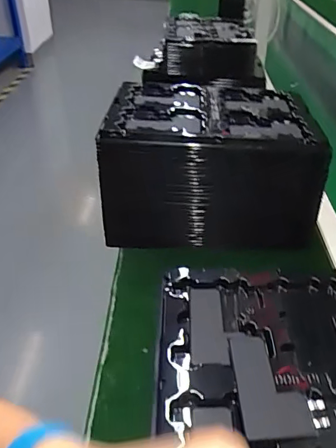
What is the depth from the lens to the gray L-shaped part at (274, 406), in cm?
36.9
